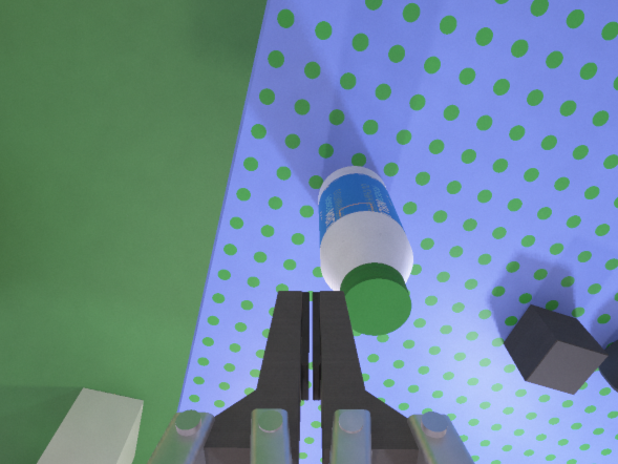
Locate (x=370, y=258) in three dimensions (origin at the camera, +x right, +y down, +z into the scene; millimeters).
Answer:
(28, 12, 193)

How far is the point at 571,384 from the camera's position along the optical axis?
31.4cm

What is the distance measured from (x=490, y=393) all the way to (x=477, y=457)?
0.084 m

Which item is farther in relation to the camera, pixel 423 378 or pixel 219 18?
pixel 219 18

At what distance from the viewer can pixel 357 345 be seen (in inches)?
13.86

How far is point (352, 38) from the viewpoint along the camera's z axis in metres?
0.248

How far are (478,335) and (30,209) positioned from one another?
1359mm

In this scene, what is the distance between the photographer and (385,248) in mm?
198

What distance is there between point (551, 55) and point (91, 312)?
153.8 cm

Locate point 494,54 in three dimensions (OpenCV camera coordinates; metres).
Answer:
(0.109, -0.104, 0.251)

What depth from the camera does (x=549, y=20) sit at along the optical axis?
243 mm

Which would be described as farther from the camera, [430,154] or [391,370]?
[391,370]

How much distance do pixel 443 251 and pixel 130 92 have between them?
1.066 meters

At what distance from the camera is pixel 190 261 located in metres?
1.362

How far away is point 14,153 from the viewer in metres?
1.205

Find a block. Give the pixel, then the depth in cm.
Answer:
[553, 350], 29.9 cm

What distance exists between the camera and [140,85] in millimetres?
1119

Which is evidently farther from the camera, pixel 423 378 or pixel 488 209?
pixel 423 378

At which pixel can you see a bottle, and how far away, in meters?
(364,250), 0.197 meters
